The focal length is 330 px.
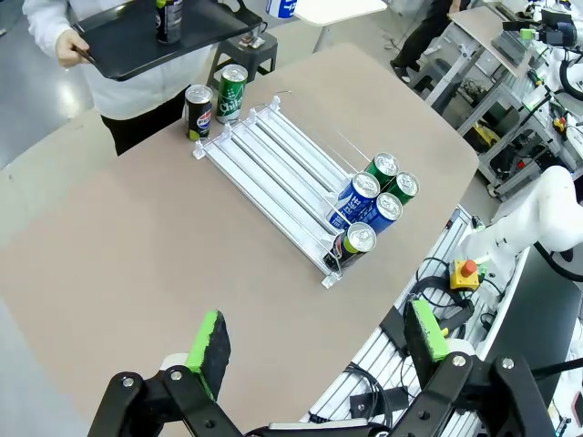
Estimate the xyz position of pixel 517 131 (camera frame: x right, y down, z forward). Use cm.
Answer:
(143.2, -66.5, 173.3)

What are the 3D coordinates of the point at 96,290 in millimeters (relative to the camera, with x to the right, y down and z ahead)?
(-347, 98, 488)

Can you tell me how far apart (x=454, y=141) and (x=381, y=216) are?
56.9 centimetres

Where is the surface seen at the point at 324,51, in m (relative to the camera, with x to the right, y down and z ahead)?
(0.084, -0.565, 0.909)

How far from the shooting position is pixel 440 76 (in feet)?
6.611

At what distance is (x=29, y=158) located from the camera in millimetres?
1375

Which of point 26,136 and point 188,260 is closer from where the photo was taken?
point 188,260

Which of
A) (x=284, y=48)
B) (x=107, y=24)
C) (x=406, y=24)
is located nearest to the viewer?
(x=107, y=24)

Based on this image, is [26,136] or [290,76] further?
[26,136]

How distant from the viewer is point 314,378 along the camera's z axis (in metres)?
0.541

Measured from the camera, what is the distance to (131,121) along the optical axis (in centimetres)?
76.2

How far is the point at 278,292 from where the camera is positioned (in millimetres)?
584

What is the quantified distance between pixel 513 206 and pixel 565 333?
1.363 m

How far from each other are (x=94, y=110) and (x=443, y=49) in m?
3.233

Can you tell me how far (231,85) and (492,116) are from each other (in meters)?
2.572

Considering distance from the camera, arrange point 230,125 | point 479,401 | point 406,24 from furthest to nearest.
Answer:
point 406,24, point 230,125, point 479,401

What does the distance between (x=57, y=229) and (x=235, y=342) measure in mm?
393

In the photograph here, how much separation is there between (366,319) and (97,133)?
1730 mm

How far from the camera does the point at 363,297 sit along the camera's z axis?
24.65 inches

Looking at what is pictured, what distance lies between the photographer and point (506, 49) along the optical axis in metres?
1.426

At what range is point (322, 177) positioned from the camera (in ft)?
2.309

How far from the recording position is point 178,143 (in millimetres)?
642

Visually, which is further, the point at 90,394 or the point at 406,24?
the point at 406,24
